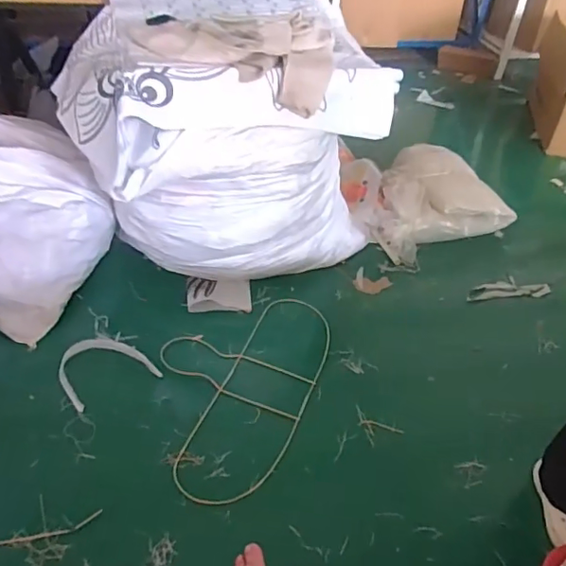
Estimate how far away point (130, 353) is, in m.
1.623
